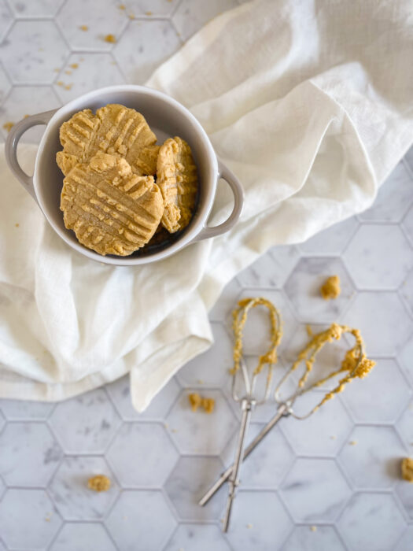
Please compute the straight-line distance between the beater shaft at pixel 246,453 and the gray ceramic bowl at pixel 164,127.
approx. 26.5 cm
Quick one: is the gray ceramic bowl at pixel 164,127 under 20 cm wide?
yes
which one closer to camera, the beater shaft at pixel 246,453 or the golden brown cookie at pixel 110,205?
the golden brown cookie
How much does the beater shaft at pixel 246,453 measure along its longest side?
approx. 10.6 cm
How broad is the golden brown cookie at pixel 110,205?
approx. 6.9 cm
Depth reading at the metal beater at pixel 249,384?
approx. 66.5 cm
